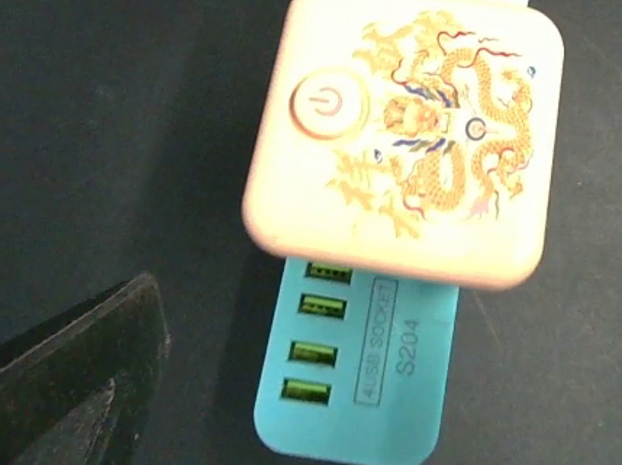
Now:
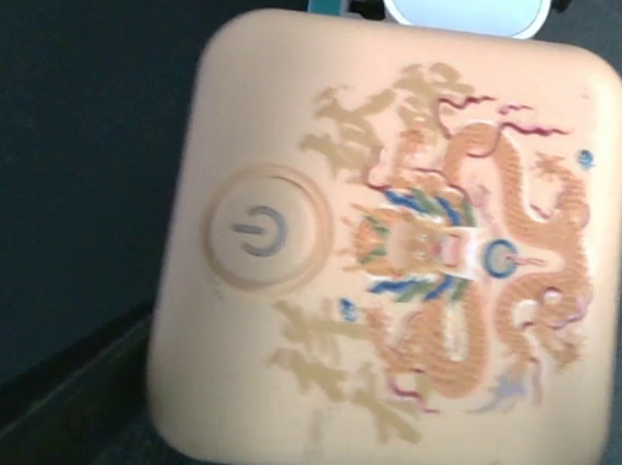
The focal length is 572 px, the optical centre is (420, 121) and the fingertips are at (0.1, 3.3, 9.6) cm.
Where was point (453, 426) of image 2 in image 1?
[442, 230]
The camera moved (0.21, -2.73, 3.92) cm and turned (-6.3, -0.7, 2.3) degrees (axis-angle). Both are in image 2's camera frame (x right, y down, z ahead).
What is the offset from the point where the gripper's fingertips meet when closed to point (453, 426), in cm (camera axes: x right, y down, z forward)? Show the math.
Match in image 1: (442, 230)
Lens distortion: small
Corrected for the turn = (442, 230) rotated by (6.3, 0.7, -2.3) degrees = (452, 165)
Parallax in y = 165 − 426 = -261 px
Pixels from centre = 165 − 121 = 44 px
Depth = (focal length × move down − pixels from centre × move ahead) / parallax = (572 × (-2.73) − 44 × 3.92) / (-261) = (-1561.56 − 172.48) / (-261) = -1734.04 / (-261) = 6.6 cm
Right of the camera = (x − centre x) × depth / focal length = (453 − 420) × 6.6 / 572 = 0.4 cm
Down from the camera = (y − centre y) × depth / focal length = (426 − 121) × 6.6 / 572 = 3.5 cm
From the fingertips = (right, down, depth) − fingertips = (0.4, 3.5, 6.6) − (0.1, 3.3, 9.6) = (0.3, 0.2, -3.0) cm
If I closed now, would that point be between the fingertips? maybe
